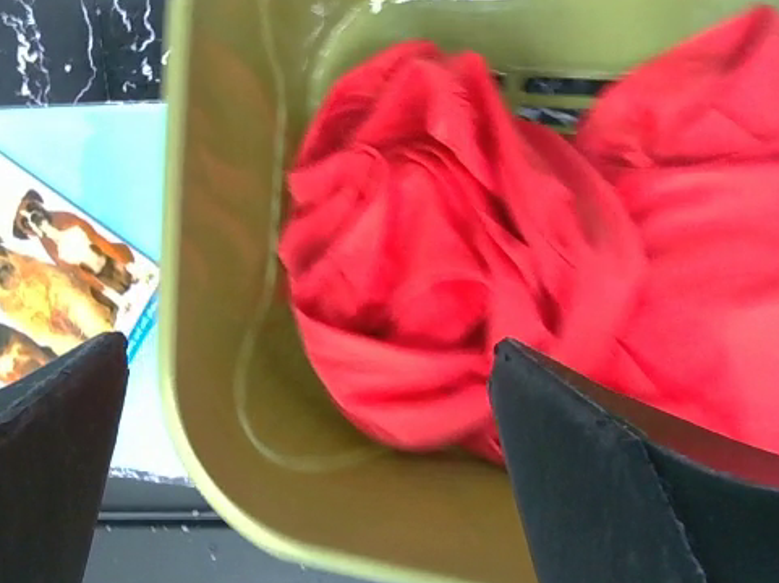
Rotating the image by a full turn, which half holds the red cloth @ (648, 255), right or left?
right

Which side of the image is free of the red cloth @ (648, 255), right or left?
left

